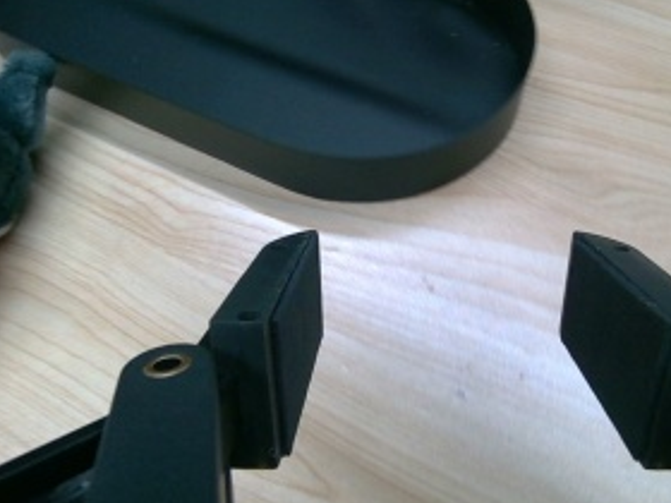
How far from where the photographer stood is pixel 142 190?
0.766 feet

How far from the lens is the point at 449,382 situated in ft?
0.589

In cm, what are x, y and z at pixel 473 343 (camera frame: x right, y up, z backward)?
(5.1, -3.4, -18.5)

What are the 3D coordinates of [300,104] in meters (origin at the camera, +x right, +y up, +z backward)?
(-0.015, 0.069, -0.247)

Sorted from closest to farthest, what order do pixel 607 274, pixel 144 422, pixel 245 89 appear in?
1. pixel 144 422
2. pixel 607 274
3. pixel 245 89

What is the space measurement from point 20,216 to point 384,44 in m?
0.182

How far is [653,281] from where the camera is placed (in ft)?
0.265

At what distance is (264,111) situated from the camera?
0.808 ft

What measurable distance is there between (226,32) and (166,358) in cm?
23.7

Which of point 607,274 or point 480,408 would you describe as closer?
point 607,274

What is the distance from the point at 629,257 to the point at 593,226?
0.412ft

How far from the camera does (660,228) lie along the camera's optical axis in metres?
0.200

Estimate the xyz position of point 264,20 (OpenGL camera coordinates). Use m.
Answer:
(-0.036, 0.120, -0.277)

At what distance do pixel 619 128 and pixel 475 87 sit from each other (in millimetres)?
70

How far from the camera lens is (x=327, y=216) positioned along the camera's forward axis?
0.716 feet

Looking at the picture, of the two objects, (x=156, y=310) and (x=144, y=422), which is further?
(x=156, y=310)

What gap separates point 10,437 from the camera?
187 mm

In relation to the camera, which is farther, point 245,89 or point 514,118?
point 245,89

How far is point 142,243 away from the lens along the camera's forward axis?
22.0cm

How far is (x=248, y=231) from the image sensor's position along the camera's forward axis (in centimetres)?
21.8

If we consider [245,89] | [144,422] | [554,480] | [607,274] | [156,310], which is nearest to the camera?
[144,422]

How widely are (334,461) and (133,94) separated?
16.9cm

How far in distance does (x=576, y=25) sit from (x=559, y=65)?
0.112ft
